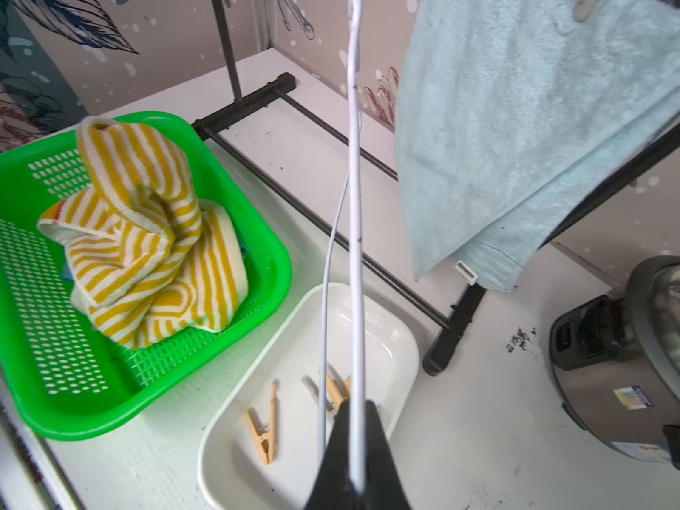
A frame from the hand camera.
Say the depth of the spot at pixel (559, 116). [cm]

19.5 centimeters

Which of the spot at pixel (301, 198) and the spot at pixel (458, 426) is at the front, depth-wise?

The spot at pixel (458, 426)

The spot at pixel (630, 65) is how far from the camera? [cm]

14.6 centimeters

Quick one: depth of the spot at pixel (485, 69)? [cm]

26.0 centimeters

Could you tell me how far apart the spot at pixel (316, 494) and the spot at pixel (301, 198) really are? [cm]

49.2 centimeters

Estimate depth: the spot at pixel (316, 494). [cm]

6.2 centimeters

